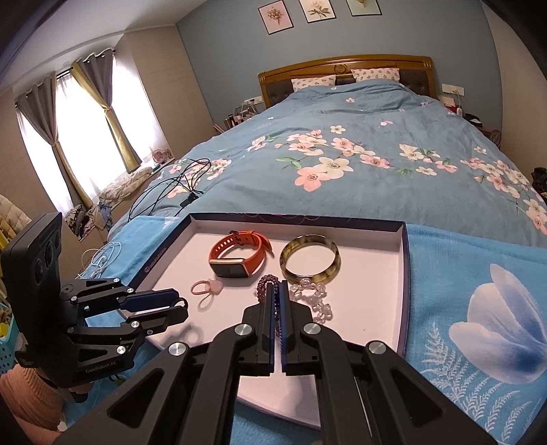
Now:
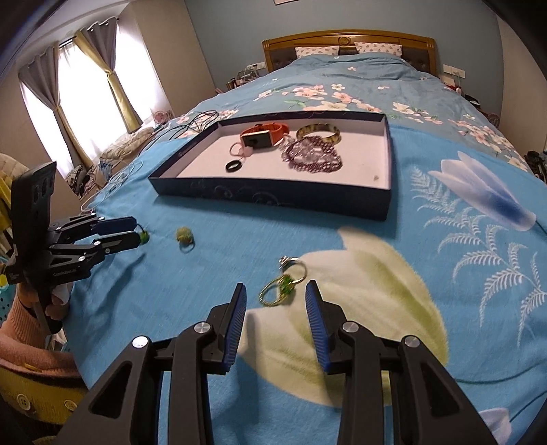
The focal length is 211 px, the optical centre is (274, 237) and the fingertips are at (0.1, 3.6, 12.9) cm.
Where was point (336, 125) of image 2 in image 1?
[335, 238]
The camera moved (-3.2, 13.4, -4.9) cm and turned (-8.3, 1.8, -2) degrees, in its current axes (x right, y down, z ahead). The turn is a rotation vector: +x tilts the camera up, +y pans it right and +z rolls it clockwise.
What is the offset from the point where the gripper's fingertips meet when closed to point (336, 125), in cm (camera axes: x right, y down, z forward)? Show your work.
In image 1: (335, 238)
Lens distortion: too large to triangulate
Estimated depth ≈ 26.8 cm
Right of the camera ≈ 9.1 cm
Down from the camera ≈ -16.5 cm
Offset = (right, down, depth) - fingertips = (9.1, -16.5, 26.8) - (0.1, 3.6, 12.9) = (9.0, -20.1, 13.9) cm
If I closed now, would that point be between the fingertips? no
